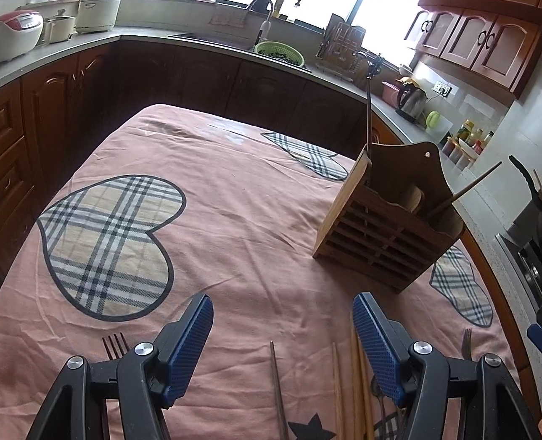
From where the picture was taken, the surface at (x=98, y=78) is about 1035 mm away.
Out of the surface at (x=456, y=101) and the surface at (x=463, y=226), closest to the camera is the surface at (x=463, y=226).
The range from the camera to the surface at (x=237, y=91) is 1329 mm.
